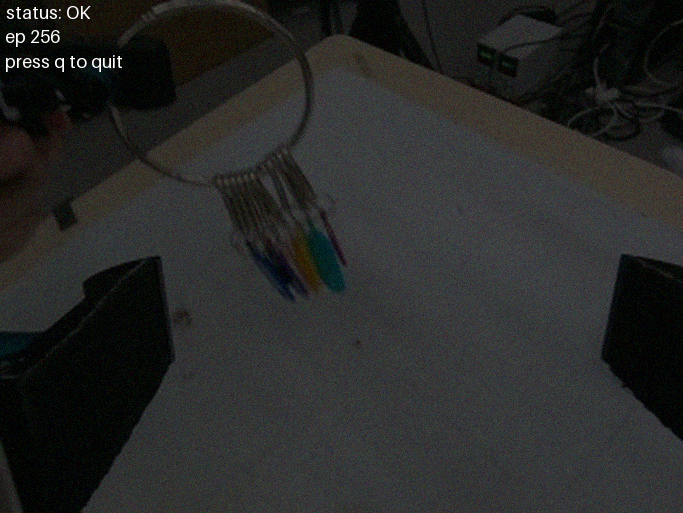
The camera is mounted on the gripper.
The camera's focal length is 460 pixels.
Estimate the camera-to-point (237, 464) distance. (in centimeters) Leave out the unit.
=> 31.8
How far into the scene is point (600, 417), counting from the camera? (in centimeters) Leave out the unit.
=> 29.8
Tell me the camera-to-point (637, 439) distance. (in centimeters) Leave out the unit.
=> 28.7
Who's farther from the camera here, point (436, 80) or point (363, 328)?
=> point (436, 80)
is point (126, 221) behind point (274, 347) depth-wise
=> Yep.
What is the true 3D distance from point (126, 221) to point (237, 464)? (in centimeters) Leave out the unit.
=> 28.8
